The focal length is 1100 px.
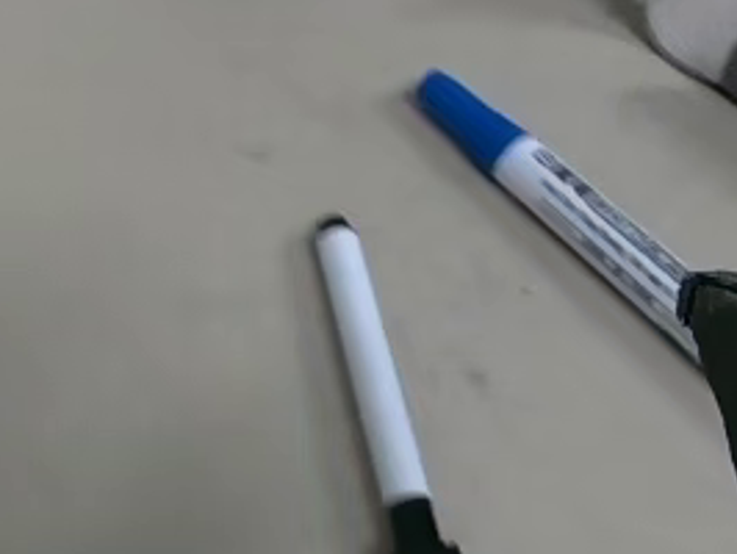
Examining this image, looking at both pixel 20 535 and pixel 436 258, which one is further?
pixel 436 258

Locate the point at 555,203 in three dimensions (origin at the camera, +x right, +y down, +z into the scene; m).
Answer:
(0.036, -0.015, 0.224)

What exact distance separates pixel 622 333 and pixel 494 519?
4.9 cm

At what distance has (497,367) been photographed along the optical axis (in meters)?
0.209

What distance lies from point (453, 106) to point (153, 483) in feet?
0.345

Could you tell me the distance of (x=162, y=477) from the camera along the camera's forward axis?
0.183 m

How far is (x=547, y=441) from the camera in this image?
201mm

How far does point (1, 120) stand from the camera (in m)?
0.223

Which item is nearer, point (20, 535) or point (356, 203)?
point (20, 535)

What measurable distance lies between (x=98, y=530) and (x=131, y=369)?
31 mm

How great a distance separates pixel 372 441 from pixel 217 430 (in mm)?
27

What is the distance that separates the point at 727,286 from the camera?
0.344 feet

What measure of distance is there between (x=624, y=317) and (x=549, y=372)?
0.84 inches

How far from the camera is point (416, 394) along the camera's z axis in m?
0.202

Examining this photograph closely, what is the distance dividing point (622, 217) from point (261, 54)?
0.285 ft

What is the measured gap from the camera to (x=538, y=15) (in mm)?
270

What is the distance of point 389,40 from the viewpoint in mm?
257

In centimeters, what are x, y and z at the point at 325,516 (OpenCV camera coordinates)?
(-0.8, 3.9, 18.5)

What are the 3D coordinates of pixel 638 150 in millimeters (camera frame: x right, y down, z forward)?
(58, -28, 248)

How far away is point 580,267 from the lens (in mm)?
226
